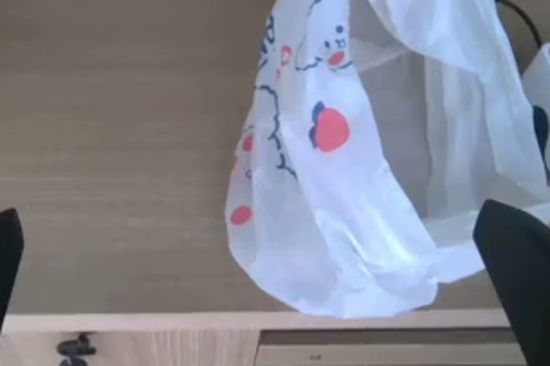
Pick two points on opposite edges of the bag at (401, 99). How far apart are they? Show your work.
Physical size ≈ 24.0 cm
Endpoints: (234, 160), (514, 59)
Apparent size = √((514 − 234)² + (160 − 59)²) = 298 px
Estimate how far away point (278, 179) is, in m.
0.427
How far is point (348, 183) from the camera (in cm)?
36.6
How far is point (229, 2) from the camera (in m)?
0.659
